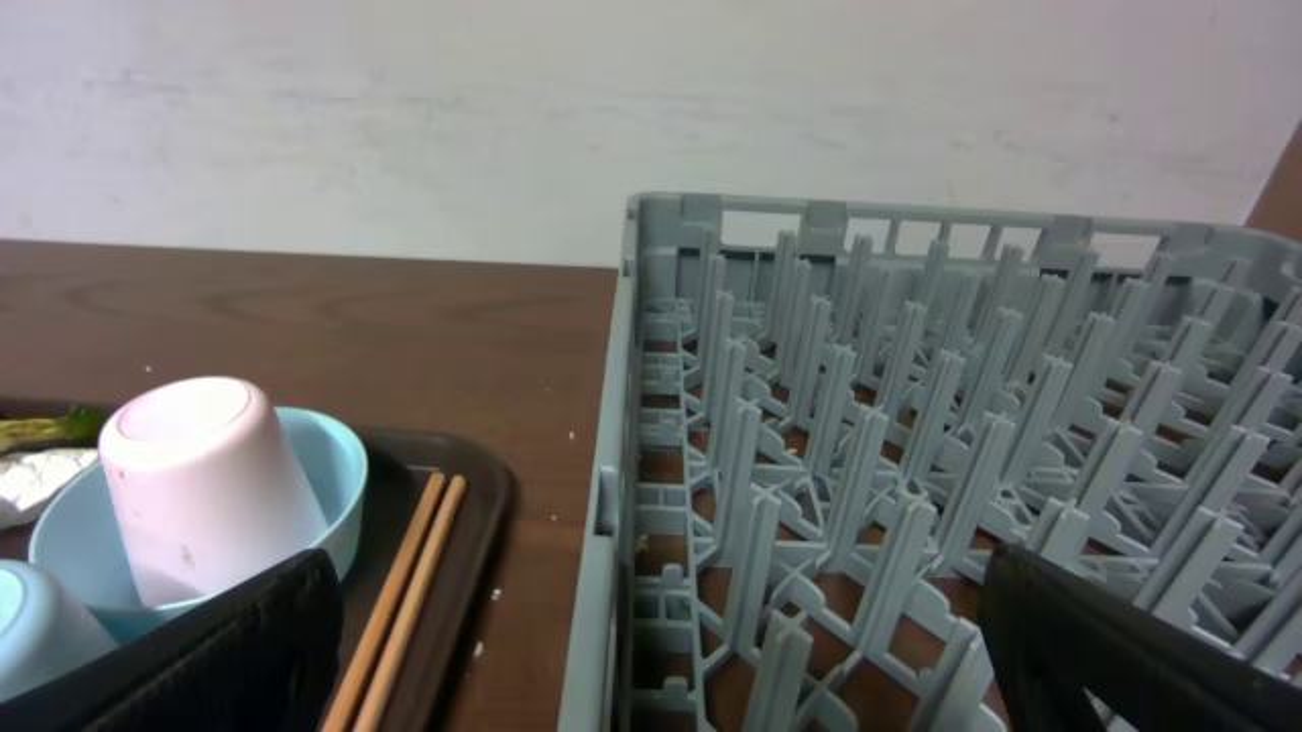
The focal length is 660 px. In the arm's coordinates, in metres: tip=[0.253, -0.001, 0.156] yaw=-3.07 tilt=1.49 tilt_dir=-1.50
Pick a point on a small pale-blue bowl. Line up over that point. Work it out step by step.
Small pale-blue bowl: pixel (78, 552)
Going straight down, the gripper lands: below the image
Gap right in the image: about -0.219 m
Gap up in the image: about 0.119 m
Image right, in the arm's axes = (cos(yaw), sin(yaw)) = (cos(-3.07), sin(-3.07)) = (-0.997, -0.072)
Image up, in the arm's axes = (-sin(yaw), cos(yaw)) = (0.072, -0.997)
Move = gap right * image right + gap up * image up = -0.219 * (-0.997, -0.072) + 0.119 * (0.072, -0.997) = (0.227, -0.103) m
New position = tip + move = (0.253, -0.001) + (0.227, -0.103) = (0.480, -0.104) m
Distance to move = sqrt(0.227^2 + (-0.103)^2) = 0.249 m
Lined up before the move (within 0.02 m)? 0.249 >= 0.02, so no
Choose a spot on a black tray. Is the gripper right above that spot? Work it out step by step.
Black tray: pixel (409, 454)
Going straight down, the gripper lands: below the image
Gap right in the image: about -0.129 m
Gap up in the image: about 0.229 m
Image right, in the arm's axes = (cos(yaw), sin(yaw)) = (cos(-3.07), sin(-3.07)) = (-0.997, -0.072)
Image up, in the arm's axes = (-sin(yaw), cos(yaw)) = (0.072, -0.997)
Move = gap right * image right + gap up * image up = -0.129 * (-0.997, -0.072) + 0.229 * (0.072, -0.997) = (0.145, -0.219) m
New position = tip + move = (0.253, -0.001) + (0.145, -0.219) = (0.398, -0.220) m
Distance to move = sqrt(0.145^2 + (-0.219)^2) = 0.263 m
Lined up (within 0.02 m)? 0.263 >= 0.02, so no
